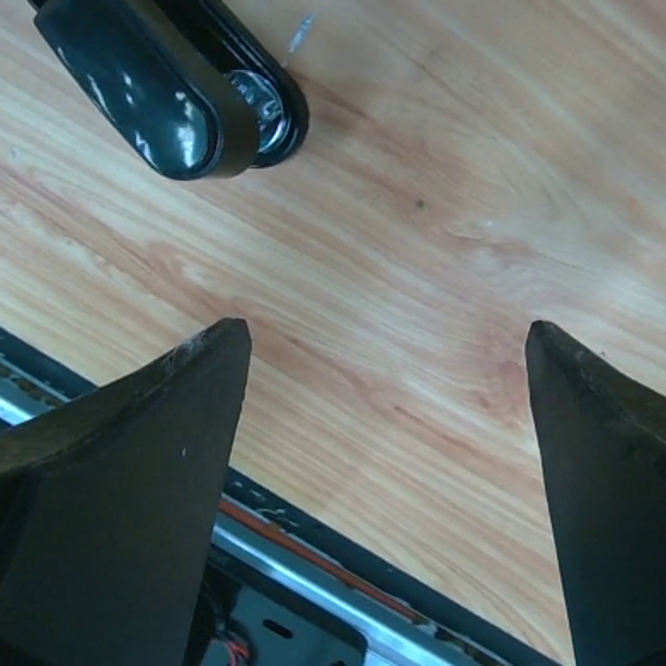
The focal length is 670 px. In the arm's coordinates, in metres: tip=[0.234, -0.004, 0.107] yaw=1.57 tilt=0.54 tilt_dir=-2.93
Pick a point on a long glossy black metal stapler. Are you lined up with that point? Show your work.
Long glossy black metal stapler: pixel (167, 62)
Spot straight below the gripper: (430, 216)
Offset right in the image ≈ -0.064 m
Offset up in the image ≈ 0.057 m
Image right, in the arm's axes = (cos(yaw), sin(yaw)) = (cos(1.57), sin(1.57)) = (0.001, 1.000)
Image up, in the arm's axes = (-sin(yaw), cos(yaw)) = (-1.000, 0.001)
Move = offset right · image right + offset up · image up = -0.064 · (0.001, 1.000) + 0.057 · (-1.000, 0.001) = (-0.057, -0.064) m
New position = tip + move = (0.234, -0.004) + (-0.057, -0.064) = (0.177, -0.068) m
Distance to move = √((-0.057)² + (-0.064)²) = 0.086 m
Lined up (within 0.02 m)? 0.086 ≥ 0.02, so no
